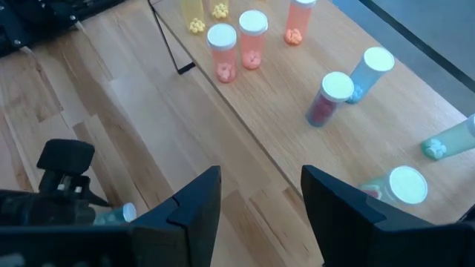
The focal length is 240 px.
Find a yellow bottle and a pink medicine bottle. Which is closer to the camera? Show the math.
Yellow bottle: pixel (194, 15), depth ~ 27.6 cm
Pink medicine bottle: pixel (221, 33), depth ~ 21.8 cm
Compare the depths: 21.8 < 27.6
Answer: pink medicine bottle
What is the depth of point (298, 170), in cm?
23.3
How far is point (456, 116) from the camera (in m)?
0.255
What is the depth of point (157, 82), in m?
0.441
